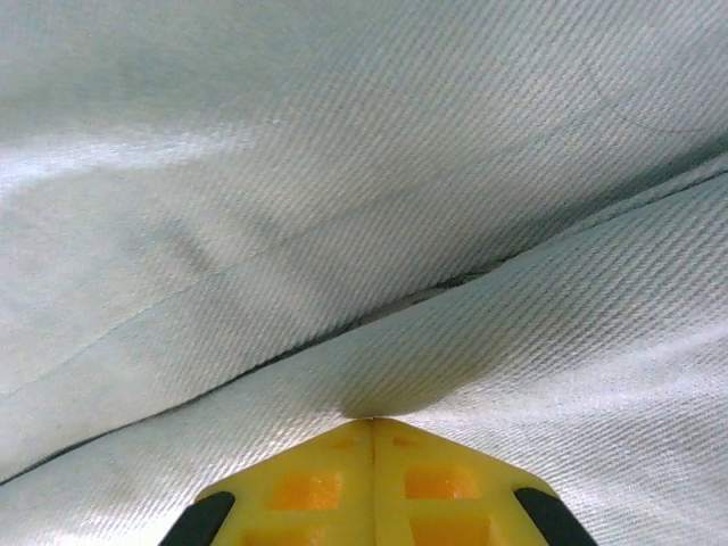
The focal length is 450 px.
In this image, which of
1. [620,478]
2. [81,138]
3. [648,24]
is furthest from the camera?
[620,478]

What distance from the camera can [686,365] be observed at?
8.9cm

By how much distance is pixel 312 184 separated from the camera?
0.09 metres

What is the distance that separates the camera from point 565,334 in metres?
0.08

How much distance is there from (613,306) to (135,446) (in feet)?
0.40

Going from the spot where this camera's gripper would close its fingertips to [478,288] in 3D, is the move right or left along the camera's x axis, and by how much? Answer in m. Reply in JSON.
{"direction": "right", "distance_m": 0.021}

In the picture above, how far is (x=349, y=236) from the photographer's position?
0.09 metres

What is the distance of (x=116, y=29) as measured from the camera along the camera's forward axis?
0.262 feet

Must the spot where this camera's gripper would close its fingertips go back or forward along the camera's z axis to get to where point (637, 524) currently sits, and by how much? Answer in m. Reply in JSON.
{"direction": "forward", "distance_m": 0.023}

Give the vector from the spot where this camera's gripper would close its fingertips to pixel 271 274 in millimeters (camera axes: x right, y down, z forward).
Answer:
(-22, -35, 5)

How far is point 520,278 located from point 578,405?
36mm

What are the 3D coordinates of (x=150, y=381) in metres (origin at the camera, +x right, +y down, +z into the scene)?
(-0.057, 0.029, 0.116)

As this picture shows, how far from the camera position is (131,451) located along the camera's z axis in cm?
11.9

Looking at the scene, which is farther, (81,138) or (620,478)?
(620,478)

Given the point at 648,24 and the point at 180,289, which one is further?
the point at 180,289

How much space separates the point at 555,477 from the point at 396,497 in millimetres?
70

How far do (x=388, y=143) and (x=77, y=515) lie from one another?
13.1 cm

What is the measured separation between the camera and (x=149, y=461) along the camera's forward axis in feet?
0.38

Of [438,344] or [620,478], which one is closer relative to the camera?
[438,344]

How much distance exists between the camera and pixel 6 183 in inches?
3.80

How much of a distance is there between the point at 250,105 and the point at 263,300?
0.138 feet

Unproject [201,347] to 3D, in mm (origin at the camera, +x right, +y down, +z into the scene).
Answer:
(-41, 18, 109)

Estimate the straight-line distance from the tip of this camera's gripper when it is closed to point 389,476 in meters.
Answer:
0.03

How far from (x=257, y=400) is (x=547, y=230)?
0.236ft

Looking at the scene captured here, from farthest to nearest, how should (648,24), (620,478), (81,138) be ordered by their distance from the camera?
(620,478) → (81,138) → (648,24)

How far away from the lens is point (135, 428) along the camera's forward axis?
12.2 cm

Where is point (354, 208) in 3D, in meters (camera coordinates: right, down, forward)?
(-0.003, -0.013, 0.089)
